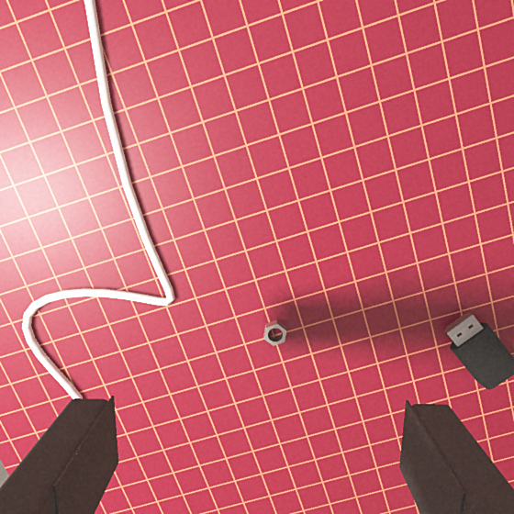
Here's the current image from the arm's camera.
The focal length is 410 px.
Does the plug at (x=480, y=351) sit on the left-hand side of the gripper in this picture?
No.

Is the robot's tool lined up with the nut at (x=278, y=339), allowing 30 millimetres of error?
Yes.

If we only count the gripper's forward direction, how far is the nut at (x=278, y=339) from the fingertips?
7.7 centimetres.

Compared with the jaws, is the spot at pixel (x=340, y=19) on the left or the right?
Right.

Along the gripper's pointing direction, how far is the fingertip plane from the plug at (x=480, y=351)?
7.3 centimetres.

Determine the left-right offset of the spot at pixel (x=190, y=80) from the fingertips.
Left: 2.9 centimetres.

